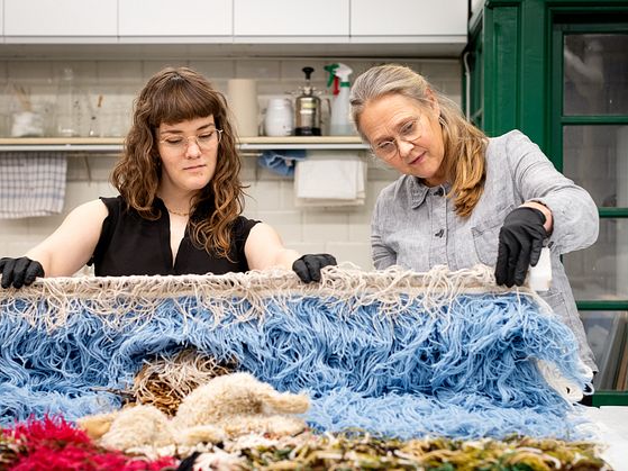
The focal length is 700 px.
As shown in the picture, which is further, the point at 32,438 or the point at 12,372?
the point at 12,372

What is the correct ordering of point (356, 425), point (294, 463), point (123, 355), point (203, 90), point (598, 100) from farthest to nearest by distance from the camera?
point (598, 100)
point (203, 90)
point (123, 355)
point (356, 425)
point (294, 463)

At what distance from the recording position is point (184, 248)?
154cm

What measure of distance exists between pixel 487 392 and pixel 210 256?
696 millimetres

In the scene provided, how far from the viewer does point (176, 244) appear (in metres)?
1.56

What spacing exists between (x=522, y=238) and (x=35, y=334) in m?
0.82

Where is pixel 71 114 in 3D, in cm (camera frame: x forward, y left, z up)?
(309, 107, 54)

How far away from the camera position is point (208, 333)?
1.14 metres

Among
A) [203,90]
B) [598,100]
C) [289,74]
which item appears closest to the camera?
[203,90]

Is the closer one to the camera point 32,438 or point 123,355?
point 32,438

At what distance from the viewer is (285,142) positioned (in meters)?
2.92

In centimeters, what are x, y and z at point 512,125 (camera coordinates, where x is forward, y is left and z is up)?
(248, -70, 39)

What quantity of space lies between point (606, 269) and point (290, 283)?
1923mm

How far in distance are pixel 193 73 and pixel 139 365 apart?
2.22ft

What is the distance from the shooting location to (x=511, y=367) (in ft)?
3.64

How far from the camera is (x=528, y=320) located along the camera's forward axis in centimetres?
108

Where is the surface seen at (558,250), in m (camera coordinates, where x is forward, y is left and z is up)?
(1.34, -0.47, -0.03)

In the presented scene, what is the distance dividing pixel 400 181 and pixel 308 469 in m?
1.01

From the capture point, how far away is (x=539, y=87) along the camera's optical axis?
2.46m

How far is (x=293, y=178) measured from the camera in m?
3.15

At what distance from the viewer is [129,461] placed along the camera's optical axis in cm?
84

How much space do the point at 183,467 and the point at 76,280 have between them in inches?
18.2
